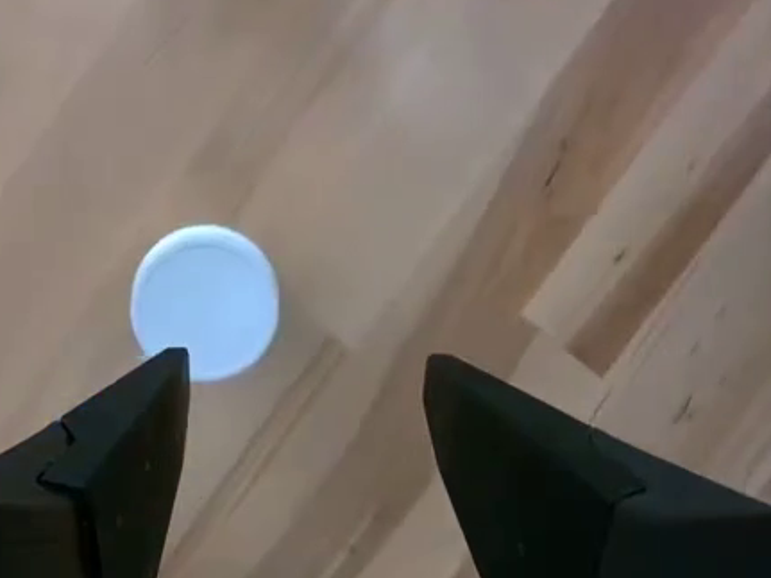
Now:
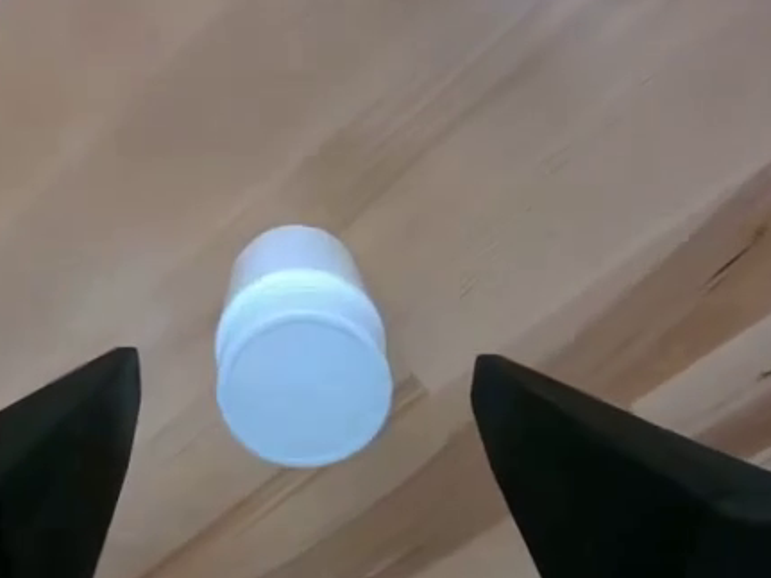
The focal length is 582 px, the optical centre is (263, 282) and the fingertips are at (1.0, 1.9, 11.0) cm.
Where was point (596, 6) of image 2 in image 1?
[378, 5]
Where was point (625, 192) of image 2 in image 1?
[448, 139]
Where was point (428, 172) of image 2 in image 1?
[285, 161]
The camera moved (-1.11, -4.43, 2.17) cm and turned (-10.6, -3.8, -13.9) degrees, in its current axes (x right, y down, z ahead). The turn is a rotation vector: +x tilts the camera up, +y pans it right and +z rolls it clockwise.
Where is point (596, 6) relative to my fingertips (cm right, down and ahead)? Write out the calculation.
Match in image 1: (378, 5)
Lens distortion: small
Without the rotation = (378, 5) rotated by (10.6, 3.8, 13.9) degrees = (520, -101)
Parallax in y = -101 − 6 = -107 px
Pixels from centre = -101 − 282 = -383 px
Depth = (focal length × move down − pixels from centre × move ahead) ÷ parallax = (582 × (-4.43) − (-383) × 2.17) ÷ (-107) = (-2578.26 − (-831.11)) ÷ (-107) = -1747.15 ÷ (-107) = 16.3 cm
Right of the camera ≈ 9.4 cm
Down from the camera ≈ -7.9 cm
Offset = (right, down, depth) − fingertips = (9.4, -7.9, 16.3) − (1.0, 1.9, 11.0) = (8.4, -9.8, 5.3) cm
Between the fingers? no
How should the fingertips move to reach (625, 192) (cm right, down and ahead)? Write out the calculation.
Match in image 1: (448, 139)
Lens distortion: small
Without the rotation = (448, 139) rotated by (10.6, 3.8, 13.9) degrees = (549, 73)
Parallax in y = 73 − 192 = -119 px
Pixels from centre = 73 − 282 = -209 px
Depth = (focal length × move down − pixels from centre × move ahead) ÷ parallax = (582 × (-4.43) − (-209) × 2.17) ÷ (-119) = (-2578.26 − (-453.53)) ÷ (-119) = -2124.73 ÷ (-119) = 17.9 cm
Right of the camera ≈ 11.3 cm
Down from the camera ≈ -2.8 cm
Offset = (right, down, depth) − fingertips = (11.3, -2.8, 17.9) − (1.0, 1.9, 11.0) = (10.3, -4.7, 6.9) cm
Between the fingers? no
